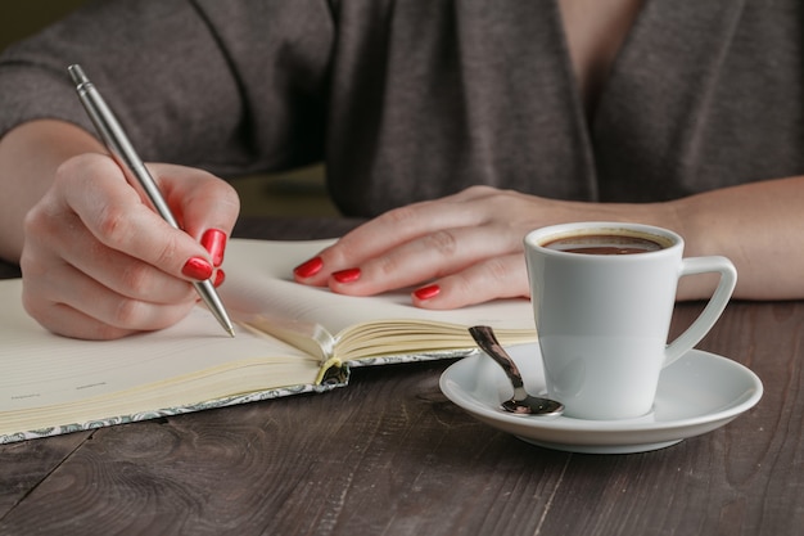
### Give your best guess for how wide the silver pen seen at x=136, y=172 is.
approximately 10 millimeters

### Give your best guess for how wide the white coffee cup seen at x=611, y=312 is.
approximately 70 millimeters

